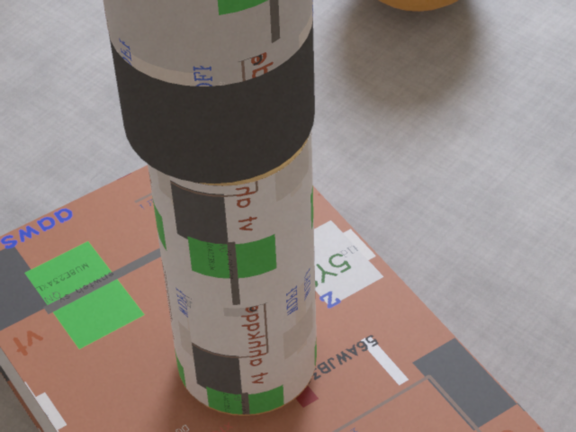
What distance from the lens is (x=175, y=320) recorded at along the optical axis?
50.9 centimetres

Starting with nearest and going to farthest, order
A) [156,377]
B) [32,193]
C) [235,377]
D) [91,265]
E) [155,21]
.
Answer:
[155,21] → [235,377] → [156,377] → [91,265] → [32,193]

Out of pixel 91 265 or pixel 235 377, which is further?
pixel 91 265

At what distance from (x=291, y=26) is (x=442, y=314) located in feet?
0.770

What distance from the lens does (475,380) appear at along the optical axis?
0.543m

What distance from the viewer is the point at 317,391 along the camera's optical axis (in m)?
0.541

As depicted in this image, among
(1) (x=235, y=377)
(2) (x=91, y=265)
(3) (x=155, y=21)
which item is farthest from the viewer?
(2) (x=91, y=265)

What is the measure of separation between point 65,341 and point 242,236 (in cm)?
13.5

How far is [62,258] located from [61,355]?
49 mm

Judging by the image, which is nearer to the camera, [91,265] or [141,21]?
[141,21]

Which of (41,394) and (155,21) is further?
(41,394)

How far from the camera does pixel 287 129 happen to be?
0.426 metres

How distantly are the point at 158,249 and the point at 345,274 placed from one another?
0.077 metres

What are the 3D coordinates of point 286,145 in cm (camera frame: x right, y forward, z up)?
(0.0, 43.1, 2.1)

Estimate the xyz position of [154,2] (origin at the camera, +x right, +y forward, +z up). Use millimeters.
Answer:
(-35, 381, 57)

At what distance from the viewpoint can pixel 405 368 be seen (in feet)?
1.795

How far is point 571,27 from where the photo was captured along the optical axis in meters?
0.722

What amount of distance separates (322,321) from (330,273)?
25 mm

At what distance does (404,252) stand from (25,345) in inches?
6.73

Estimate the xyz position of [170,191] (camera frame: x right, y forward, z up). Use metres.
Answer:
(-0.037, 0.448, 0.008)

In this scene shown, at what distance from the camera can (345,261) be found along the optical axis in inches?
22.95

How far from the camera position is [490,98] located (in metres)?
0.690

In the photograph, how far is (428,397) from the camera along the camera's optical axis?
53.8cm
